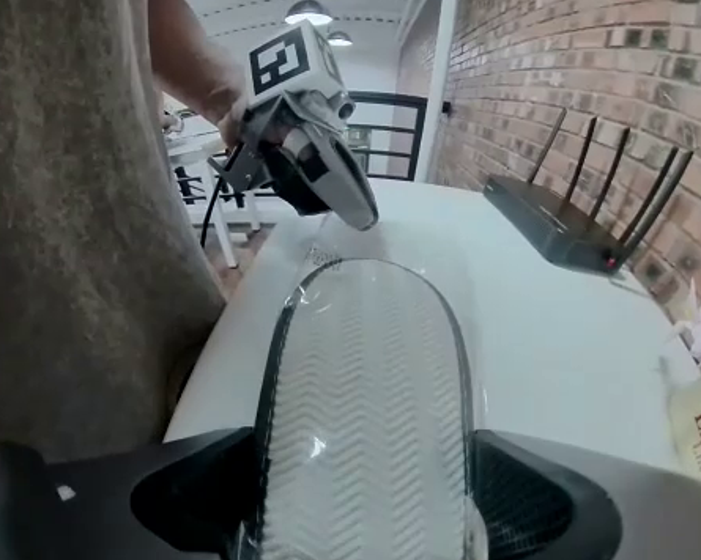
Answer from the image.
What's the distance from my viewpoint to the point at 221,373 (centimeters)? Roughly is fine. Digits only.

14

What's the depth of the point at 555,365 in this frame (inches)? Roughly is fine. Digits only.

6

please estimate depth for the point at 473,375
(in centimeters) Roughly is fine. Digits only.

14

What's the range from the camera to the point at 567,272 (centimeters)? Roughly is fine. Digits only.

25

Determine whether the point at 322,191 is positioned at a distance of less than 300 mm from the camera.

yes

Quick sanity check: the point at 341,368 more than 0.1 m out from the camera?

yes

